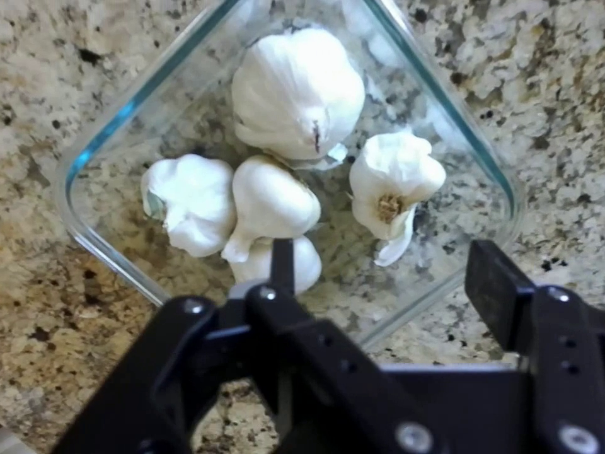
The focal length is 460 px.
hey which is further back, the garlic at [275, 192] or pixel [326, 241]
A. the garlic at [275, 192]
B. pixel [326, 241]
B
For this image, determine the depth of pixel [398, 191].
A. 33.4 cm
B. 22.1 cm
B
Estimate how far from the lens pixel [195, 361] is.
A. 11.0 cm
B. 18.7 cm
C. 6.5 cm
A
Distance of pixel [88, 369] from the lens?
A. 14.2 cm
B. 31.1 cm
B
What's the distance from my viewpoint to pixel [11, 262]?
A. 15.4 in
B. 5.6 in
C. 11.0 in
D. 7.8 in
C
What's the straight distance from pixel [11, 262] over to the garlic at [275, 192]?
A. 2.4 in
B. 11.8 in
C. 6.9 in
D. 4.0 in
C
